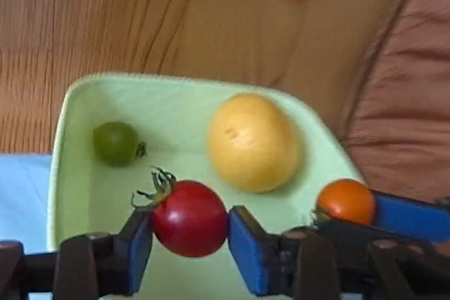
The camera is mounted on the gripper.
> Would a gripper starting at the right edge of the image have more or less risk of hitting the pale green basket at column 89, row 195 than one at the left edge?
less
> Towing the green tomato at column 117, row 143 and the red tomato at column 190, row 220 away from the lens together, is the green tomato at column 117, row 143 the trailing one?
no
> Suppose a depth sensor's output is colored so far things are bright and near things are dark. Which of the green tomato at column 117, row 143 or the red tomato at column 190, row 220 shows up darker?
the red tomato
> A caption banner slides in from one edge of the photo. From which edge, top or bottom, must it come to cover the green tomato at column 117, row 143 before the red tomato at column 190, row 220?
top
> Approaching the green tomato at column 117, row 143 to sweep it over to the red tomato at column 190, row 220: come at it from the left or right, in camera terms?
left
